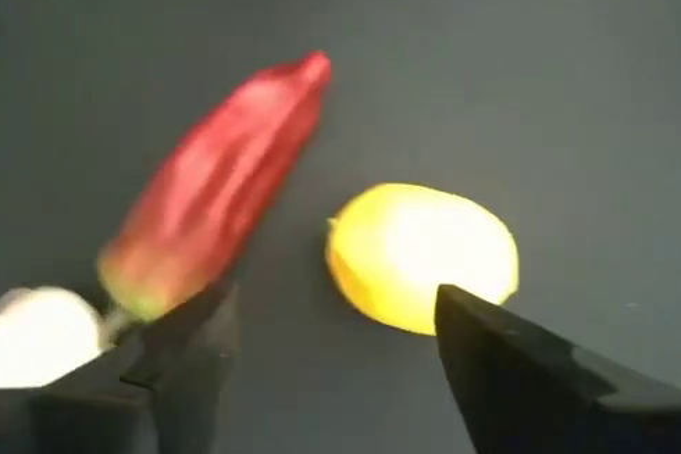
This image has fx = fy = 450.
Question: If a box is put right beside the red chilli near [223, 178] on its left-hand side in the picture, is it horizontally closer to the lemon near [423, 253] than the red chilli near [223, 178] is?
Answer: no

Question: If you cropped inward from the right edge of this photo, which would be cut off first, the lemon near [423, 253] or the red chilli near [223, 178]?
Answer: the lemon

